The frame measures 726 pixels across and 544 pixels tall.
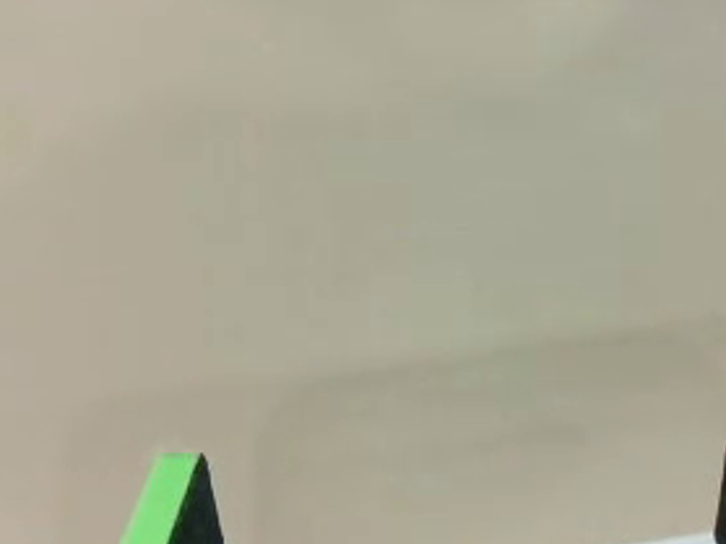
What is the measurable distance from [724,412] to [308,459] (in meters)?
0.206

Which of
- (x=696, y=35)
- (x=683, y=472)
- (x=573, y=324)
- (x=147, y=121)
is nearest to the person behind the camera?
(x=683, y=472)

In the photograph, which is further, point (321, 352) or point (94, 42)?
point (94, 42)

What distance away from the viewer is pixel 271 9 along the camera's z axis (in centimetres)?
55.2

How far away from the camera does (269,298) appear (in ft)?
1.627

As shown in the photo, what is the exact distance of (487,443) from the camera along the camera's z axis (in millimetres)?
455

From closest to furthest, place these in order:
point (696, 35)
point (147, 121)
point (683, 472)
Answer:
point (683, 472) < point (696, 35) < point (147, 121)

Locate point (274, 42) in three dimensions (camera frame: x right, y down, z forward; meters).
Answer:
(-0.053, -0.133, 0.544)

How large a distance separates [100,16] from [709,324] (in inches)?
15.95

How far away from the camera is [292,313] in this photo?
491mm

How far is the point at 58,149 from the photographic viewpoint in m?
0.545

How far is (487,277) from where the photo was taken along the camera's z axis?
18.90 inches

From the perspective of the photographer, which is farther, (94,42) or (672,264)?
(94,42)

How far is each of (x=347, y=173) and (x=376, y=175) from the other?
0.016 m

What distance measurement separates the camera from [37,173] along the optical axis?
0.543m

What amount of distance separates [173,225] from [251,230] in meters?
0.046

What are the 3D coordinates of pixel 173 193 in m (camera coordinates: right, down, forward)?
(-0.107, -0.043, 0.524)

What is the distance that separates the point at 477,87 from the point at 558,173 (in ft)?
0.222

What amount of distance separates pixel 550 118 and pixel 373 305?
0.457 feet

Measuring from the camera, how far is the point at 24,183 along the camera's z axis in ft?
1.780

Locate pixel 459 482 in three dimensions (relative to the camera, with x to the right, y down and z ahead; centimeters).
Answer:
(4.5, 10.2, 45.1)

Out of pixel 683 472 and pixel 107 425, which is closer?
pixel 683 472

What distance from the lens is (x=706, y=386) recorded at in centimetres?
44.4
